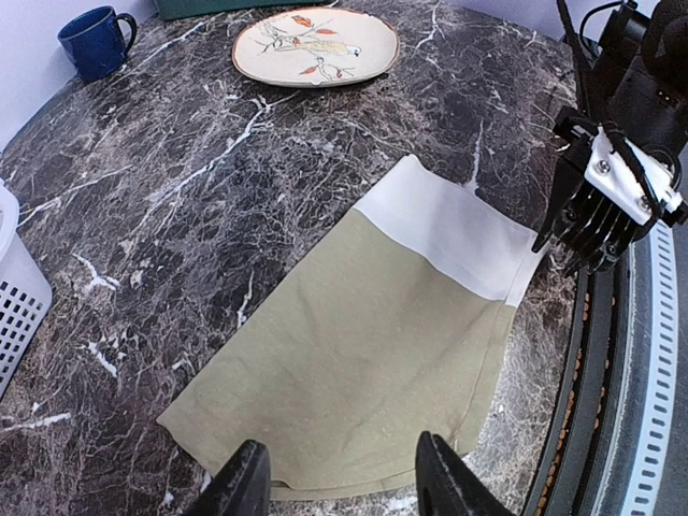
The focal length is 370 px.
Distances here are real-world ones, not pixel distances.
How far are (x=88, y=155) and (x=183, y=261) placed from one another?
20.6cm

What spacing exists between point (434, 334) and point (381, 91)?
26.4cm

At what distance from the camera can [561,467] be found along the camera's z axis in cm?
19.5

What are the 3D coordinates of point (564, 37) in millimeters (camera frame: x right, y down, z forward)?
(397, -383, 469)

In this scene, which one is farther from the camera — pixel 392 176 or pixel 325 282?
pixel 392 176

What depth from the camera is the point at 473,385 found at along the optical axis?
227 mm

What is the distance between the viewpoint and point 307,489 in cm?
19.8

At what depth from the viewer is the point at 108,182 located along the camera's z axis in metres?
0.317

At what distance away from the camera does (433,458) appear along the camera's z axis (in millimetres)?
77

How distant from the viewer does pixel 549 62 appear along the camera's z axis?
1.371 feet

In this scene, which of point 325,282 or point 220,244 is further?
point 220,244

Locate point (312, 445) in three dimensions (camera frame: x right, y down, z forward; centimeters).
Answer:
(-1.4, 11.7, 21.1)

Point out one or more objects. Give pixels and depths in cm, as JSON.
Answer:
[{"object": "wide cream waistband", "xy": [449, 231], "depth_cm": 28.1}]

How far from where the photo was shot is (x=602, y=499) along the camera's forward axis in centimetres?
17.5

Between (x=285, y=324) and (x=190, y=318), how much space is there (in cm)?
7.1

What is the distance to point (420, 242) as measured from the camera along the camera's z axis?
27.4 cm

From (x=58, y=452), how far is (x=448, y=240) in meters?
0.348

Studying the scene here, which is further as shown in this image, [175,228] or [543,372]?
[175,228]
